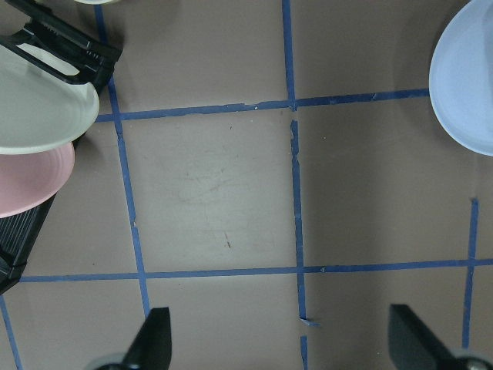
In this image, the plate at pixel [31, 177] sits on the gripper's left.
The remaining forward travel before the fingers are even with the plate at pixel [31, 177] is 275 mm.
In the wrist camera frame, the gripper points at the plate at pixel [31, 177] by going up.
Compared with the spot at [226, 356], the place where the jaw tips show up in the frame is higher.
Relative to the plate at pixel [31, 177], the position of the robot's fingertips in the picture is lower.
